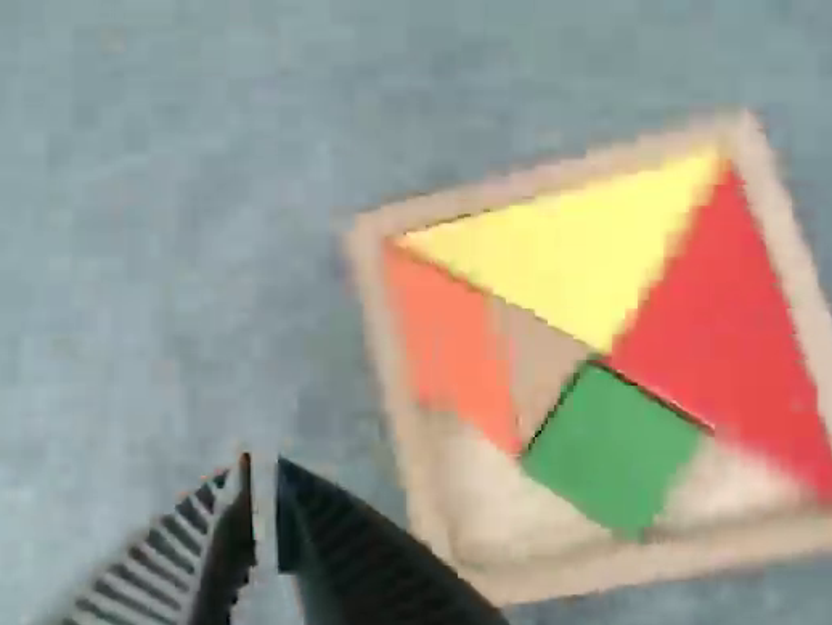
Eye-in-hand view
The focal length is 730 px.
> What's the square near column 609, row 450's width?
0.032 metres
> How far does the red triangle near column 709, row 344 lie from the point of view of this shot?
0.180 metres
